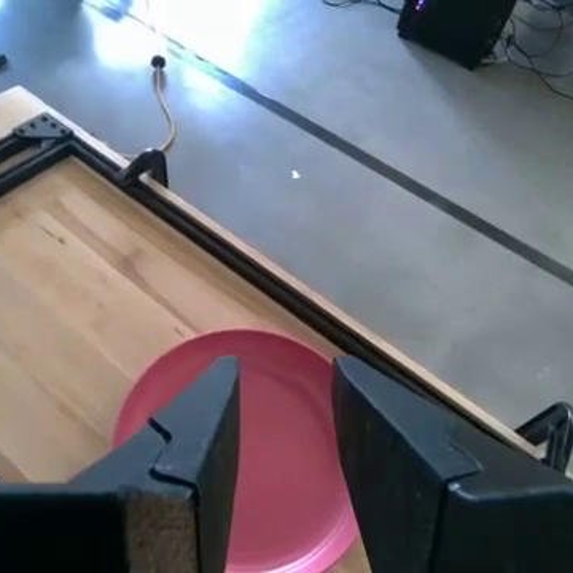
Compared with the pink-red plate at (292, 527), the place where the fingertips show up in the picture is higher.
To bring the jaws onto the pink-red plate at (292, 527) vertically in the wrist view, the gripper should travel 31.6 centimetres down.
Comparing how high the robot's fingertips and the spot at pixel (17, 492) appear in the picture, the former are higher.
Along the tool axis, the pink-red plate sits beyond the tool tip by 26.8 centimetres.
